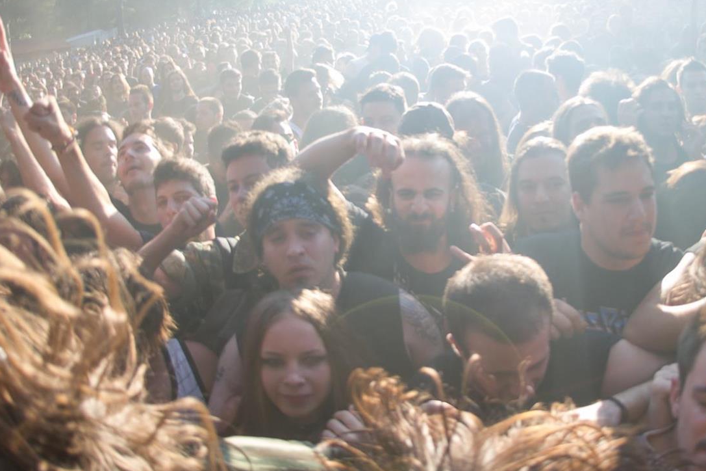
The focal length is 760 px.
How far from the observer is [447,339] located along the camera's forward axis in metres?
2.89

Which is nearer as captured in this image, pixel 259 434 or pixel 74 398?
pixel 74 398

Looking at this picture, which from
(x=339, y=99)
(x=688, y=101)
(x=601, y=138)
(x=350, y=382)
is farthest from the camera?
(x=339, y=99)

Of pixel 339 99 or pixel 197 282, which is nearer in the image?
pixel 197 282

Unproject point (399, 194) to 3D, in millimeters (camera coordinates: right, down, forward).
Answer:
(221, -190, 3520)

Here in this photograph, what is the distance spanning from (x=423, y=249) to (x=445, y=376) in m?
0.94

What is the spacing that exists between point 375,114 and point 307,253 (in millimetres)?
2544

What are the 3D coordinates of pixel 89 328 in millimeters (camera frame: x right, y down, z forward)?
(-440, 153, 1376)

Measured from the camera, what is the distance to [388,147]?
3.13m

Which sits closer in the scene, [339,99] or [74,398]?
[74,398]

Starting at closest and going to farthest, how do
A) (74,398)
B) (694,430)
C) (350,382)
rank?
1. (74,398)
2. (694,430)
3. (350,382)

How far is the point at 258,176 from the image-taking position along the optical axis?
12.3ft

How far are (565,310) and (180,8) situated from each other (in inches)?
2123

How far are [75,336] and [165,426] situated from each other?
0.23 meters

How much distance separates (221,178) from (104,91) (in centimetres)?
611

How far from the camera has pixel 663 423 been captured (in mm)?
2070

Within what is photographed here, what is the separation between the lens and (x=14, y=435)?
1242mm

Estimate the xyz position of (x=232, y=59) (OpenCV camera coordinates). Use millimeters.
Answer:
(-2034, -3025, 13175)

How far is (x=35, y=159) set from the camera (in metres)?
4.36

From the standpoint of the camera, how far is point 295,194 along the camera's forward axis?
3116mm

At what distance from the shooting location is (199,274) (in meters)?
3.37

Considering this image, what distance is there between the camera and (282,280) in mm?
3060

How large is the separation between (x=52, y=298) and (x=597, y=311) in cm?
226
